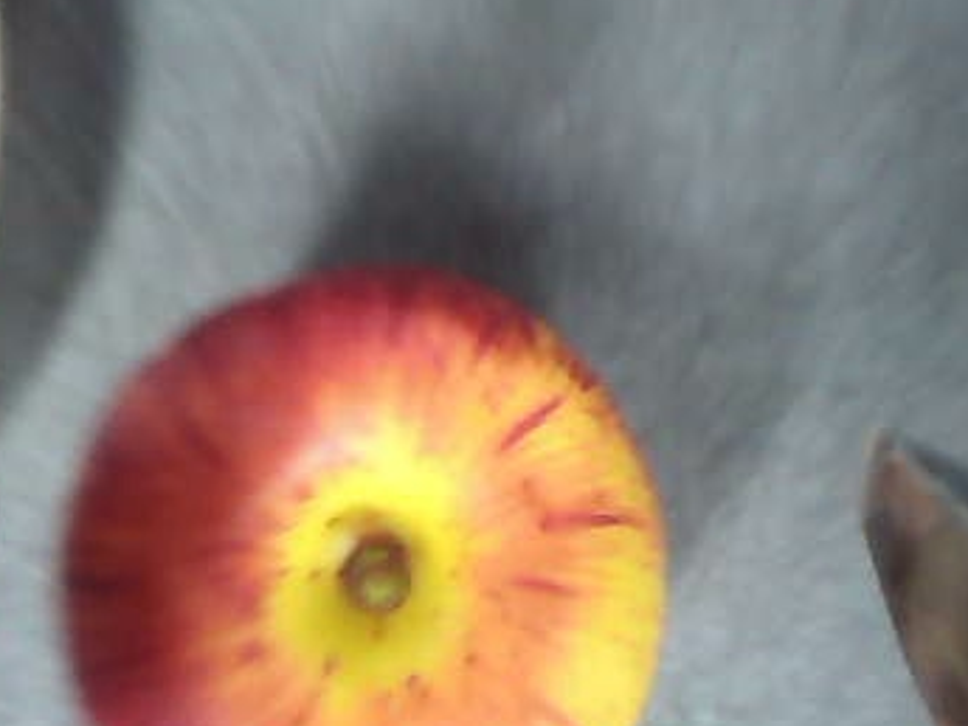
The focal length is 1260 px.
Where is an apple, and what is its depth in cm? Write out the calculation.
Position in the image: (364, 575)
Edge pixels: (69, 640), (658, 498)
Apparent span = sqrt((658 - 69)^2 + (640 - 498)^2) = 606 px
Actual span: about 6.5 cm
Distance = focal length * actual span / apparent span = 1260 * 6.5 / 606 = 13.5 cm
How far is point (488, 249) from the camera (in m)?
0.196
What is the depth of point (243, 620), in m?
0.130
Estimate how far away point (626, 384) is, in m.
0.194
